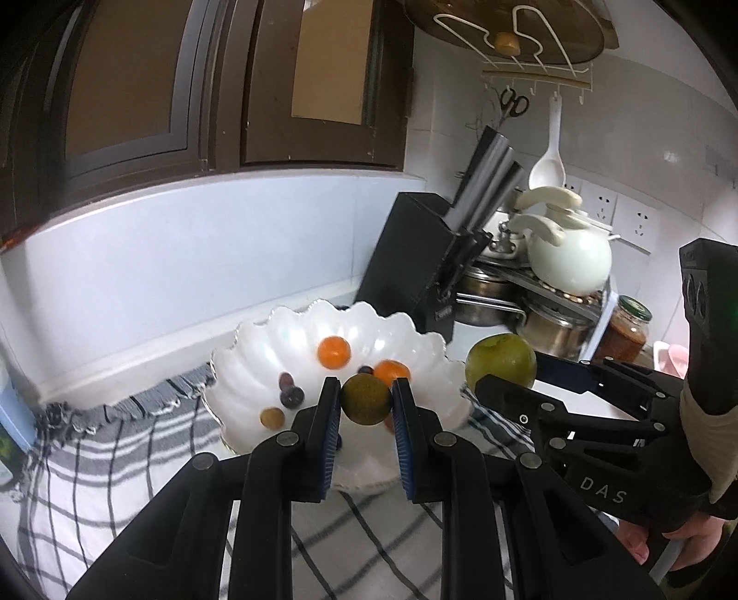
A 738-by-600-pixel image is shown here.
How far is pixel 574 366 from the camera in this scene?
14.2 centimetres

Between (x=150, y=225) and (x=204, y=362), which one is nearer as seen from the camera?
(x=150, y=225)

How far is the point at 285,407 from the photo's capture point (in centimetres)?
30.8

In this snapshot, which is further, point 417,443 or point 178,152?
point 178,152

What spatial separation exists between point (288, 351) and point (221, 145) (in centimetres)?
31.6

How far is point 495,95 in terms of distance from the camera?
15.53 inches

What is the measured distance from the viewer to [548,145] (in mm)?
369

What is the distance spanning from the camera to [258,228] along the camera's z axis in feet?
1.171

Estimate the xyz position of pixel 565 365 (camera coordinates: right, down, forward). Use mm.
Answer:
(128, 33, 147)

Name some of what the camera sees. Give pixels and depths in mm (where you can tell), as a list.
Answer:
- white scalloped bowl [240, 369]: 311 mm
- small yellow-brown fruit [365, 400]: 109 mm
- small yellow fruit [272, 418]: 273 mm
- checked cloth [115, 452]
- jar [627, 330]

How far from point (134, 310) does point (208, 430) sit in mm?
179

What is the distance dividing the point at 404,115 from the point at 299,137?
0.859ft

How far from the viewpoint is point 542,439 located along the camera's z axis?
0.301ft

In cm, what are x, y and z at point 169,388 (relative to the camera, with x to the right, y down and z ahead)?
(-26.3, 10.1, 30.4)

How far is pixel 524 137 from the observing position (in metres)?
0.401

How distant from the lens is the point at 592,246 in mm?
314

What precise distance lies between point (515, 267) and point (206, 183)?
1.626 ft
